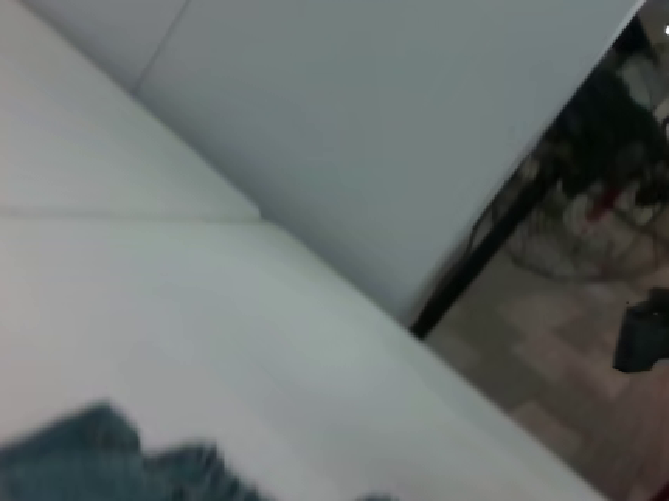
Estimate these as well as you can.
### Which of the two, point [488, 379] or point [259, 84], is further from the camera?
point [488, 379]

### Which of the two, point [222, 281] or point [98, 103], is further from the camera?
point [98, 103]

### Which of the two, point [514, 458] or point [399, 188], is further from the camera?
point [399, 188]

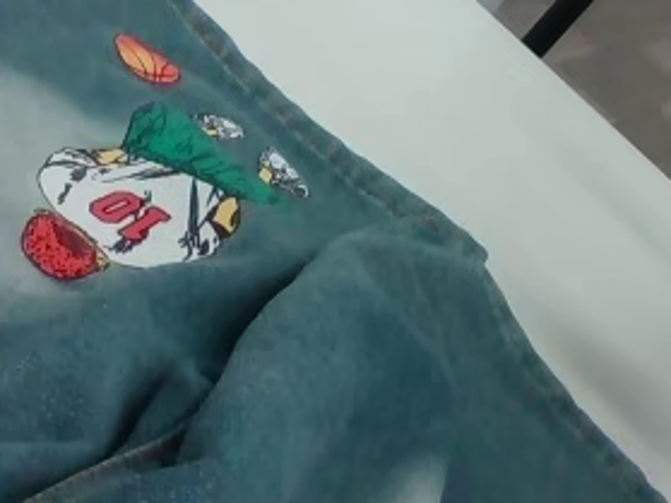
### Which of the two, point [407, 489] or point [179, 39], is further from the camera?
point [179, 39]

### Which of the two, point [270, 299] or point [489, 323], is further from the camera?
point [489, 323]

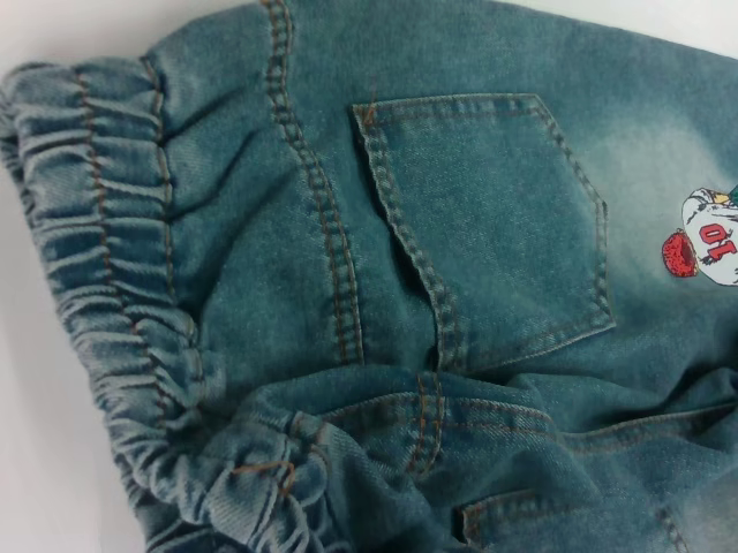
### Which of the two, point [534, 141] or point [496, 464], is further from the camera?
point [534, 141]

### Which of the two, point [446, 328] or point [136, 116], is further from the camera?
point [446, 328]

